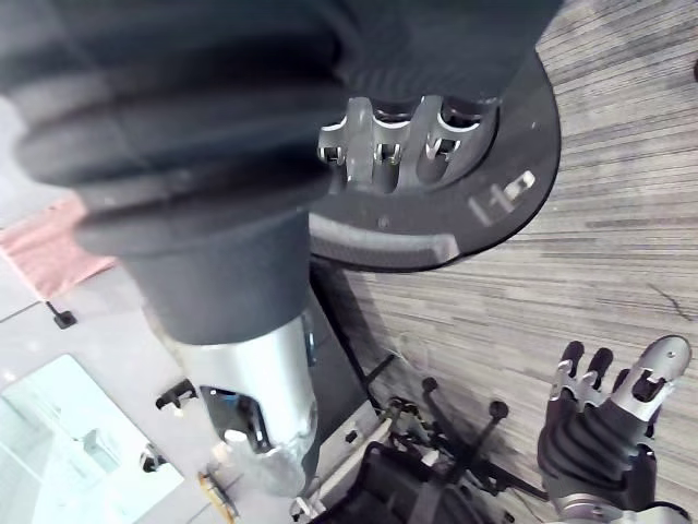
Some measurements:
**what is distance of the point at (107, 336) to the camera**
Roughly 121.8 centimeters.

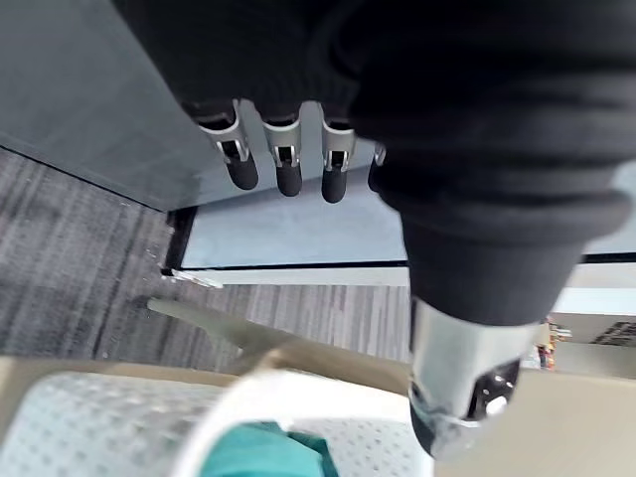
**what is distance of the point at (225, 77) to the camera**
Roughly 7.0 centimeters.

